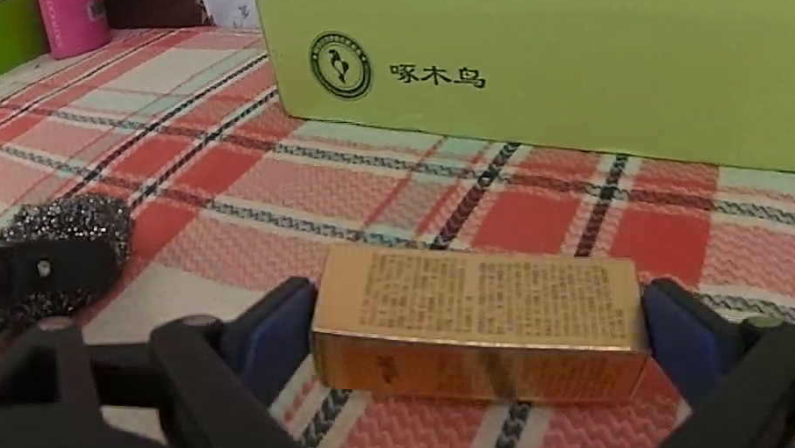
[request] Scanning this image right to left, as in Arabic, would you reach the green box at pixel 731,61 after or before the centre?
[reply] before
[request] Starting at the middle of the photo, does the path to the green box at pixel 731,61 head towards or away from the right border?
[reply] towards
